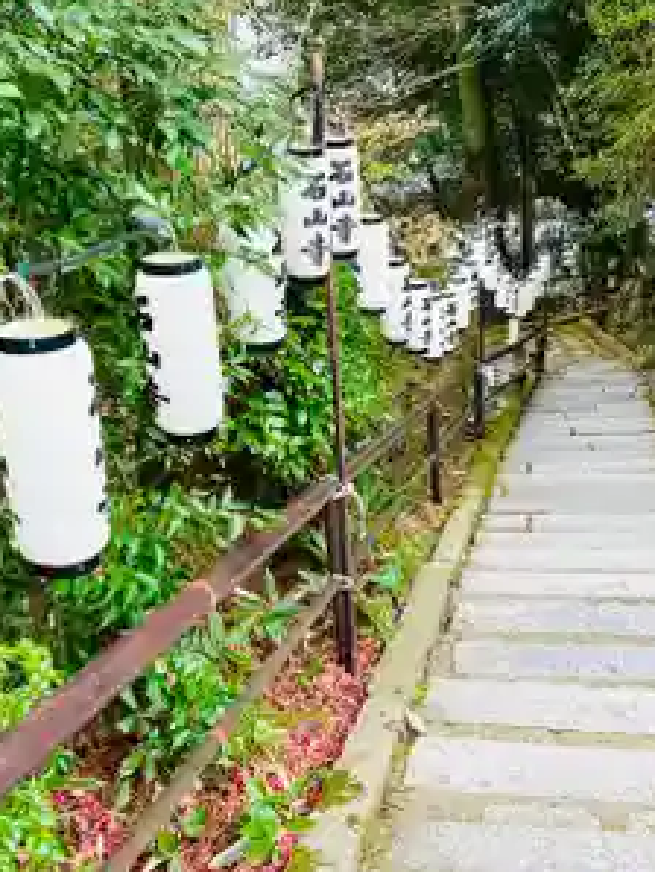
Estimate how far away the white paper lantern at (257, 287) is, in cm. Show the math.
Edges: (248, 228), (258, 347)
Real size ≈ 37.8 cm
Apparent size = sqrt((258 - 248)^2 + (347 - 228)^2) = 119 px
Focal length ≈ 990 px
Depth = focal length * real size / apparent size = 990 * 37.8 / 119 = 314.5 cm
